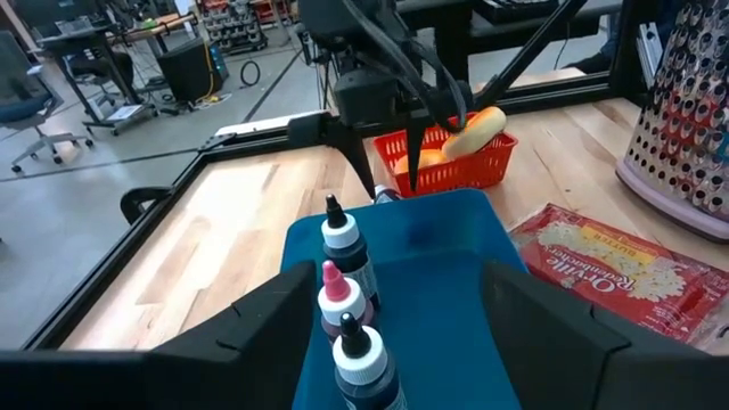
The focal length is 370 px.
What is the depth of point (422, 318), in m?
0.32
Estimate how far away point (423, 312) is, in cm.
32.2
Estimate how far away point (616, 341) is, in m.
0.06
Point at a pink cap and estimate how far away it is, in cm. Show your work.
Position in the image: (335, 284)
Edge pixels: (335, 266), (338, 301)
Size in the image = sqrt((338 - 335)^2 + (301 - 266)^2) = 35 px
Real size ≈ 2.2 cm
Depth = focal length * real size / size in the image = 370 * 2.2 / 35 = 23.3 cm
